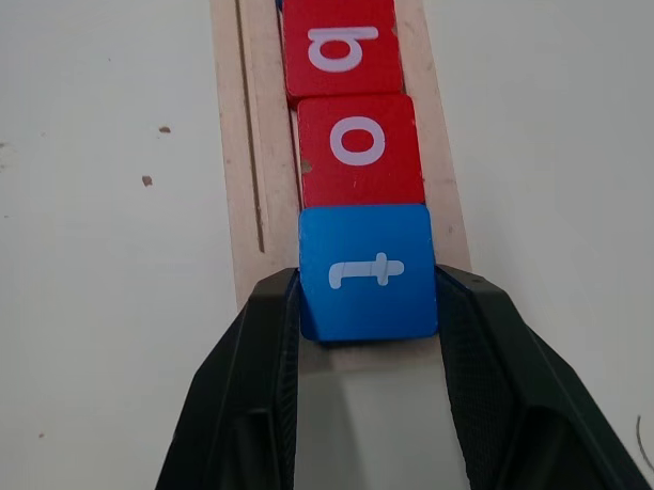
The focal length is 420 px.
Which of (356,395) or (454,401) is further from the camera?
(356,395)

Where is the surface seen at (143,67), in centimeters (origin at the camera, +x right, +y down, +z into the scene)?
(-5.6, -5.5, 12.7)

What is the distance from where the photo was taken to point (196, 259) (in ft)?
0.396

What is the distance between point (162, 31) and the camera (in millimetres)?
128

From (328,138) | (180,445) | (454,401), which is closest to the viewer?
(180,445)

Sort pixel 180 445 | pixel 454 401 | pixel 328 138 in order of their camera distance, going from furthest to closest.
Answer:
pixel 328 138 → pixel 454 401 → pixel 180 445

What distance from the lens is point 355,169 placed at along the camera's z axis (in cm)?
11.2

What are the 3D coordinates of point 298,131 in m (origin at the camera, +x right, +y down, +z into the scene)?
(-0.008, -0.031, 0.114)

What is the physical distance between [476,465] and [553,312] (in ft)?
0.224

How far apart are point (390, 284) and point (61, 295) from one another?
93 millimetres

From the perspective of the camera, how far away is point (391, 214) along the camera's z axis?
0.316 feet

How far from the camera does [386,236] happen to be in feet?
0.313

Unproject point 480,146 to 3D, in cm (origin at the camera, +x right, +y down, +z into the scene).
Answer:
(4.7, -3.0, 12.9)

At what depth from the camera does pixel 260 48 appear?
0.404 ft

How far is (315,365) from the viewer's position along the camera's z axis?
114 millimetres

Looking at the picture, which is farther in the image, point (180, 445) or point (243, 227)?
point (243, 227)

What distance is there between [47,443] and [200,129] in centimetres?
9.7

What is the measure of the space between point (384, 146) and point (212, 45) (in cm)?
6.4

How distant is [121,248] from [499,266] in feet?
0.364

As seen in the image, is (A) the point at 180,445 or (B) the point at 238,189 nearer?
(A) the point at 180,445

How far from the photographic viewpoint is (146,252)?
0.396ft

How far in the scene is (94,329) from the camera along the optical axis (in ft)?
0.385

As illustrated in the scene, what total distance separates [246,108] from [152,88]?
3.1cm
